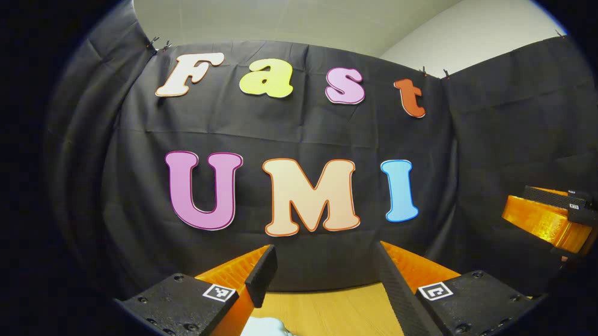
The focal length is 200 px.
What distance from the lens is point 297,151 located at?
68.7 centimetres

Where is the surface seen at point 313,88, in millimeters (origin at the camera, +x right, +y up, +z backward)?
(53, 387, -759)

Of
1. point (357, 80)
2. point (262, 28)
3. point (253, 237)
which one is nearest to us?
point (253, 237)

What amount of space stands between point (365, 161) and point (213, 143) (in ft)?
1.926

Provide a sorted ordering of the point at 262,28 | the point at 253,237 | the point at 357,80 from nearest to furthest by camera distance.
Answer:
the point at 253,237 < the point at 357,80 < the point at 262,28

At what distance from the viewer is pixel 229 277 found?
96 mm

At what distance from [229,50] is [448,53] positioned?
1779 millimetres

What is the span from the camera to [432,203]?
71.5cm

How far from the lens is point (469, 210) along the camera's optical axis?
2.091ft

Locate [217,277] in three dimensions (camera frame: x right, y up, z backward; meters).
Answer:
(-0.053, -0.075, -0.092)

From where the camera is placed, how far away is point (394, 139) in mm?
767

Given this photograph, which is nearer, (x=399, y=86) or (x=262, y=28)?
(x=399, y=86)

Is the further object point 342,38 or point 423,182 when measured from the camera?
point 342,38

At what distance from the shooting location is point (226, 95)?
0.688m

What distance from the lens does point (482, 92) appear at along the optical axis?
640mm

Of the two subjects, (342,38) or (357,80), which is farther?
(342,38)

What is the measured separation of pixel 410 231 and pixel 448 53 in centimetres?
175.6

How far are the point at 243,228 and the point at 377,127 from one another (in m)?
0.701

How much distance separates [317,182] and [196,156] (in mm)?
451

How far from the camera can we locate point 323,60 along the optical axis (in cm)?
78.9

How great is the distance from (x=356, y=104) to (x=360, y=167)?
1.036ft

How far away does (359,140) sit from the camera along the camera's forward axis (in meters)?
0.737

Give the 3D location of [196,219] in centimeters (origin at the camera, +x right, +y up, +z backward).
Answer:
(-37.0, -21.0, -59.8)
